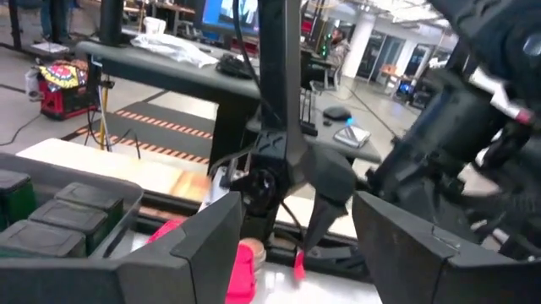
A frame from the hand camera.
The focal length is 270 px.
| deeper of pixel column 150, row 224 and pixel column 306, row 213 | Pixel column 306, row 213. |
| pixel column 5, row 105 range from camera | 7.4 feet. |
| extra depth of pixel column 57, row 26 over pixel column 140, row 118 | 2.7 feet. |
